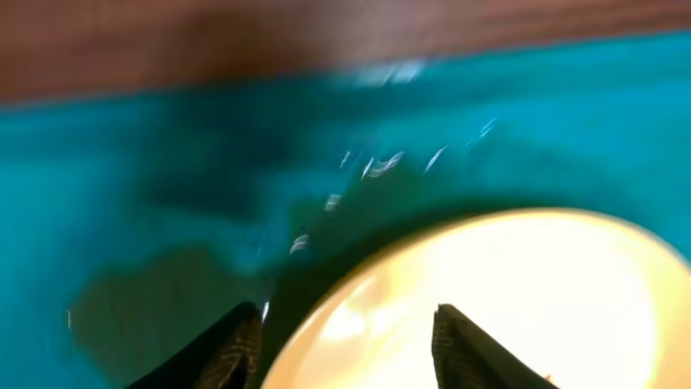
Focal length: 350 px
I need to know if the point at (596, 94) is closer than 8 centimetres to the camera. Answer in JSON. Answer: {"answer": false}
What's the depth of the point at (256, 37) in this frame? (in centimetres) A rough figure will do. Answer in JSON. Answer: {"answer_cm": 11}
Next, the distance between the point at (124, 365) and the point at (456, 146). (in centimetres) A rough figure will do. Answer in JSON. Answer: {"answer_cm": 15}
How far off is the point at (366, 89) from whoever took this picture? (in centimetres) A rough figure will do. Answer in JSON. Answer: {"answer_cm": 11}
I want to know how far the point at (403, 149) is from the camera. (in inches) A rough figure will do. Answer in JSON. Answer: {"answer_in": 5}
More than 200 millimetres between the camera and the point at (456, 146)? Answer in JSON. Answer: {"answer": false}
